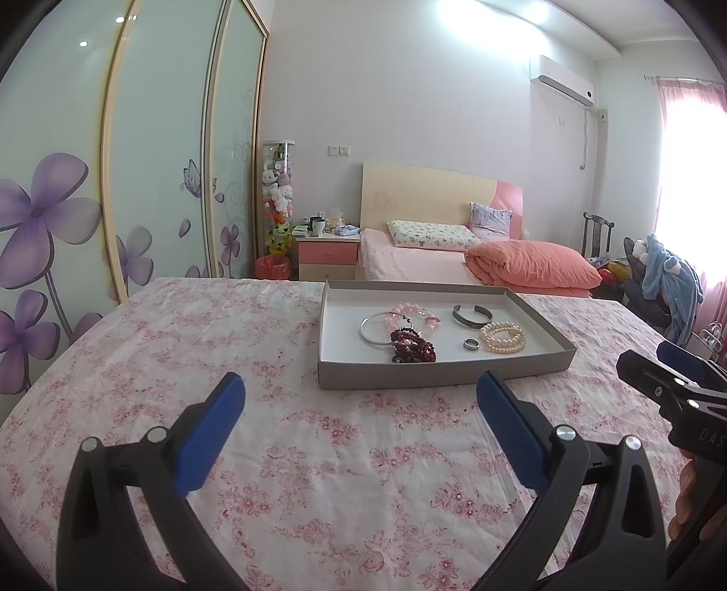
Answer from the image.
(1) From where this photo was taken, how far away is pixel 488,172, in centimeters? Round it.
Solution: 218 centimeters or so.
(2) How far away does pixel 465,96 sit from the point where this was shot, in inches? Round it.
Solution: 74 inches, roughly.
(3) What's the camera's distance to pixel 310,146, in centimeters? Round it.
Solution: Its depth is about 202 centimeters.
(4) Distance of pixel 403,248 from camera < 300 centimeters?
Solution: yep
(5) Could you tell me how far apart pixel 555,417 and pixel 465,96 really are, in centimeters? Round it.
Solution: Somewhere around 258 centimeters.
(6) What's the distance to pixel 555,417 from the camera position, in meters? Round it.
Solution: That's 0.23 meters.
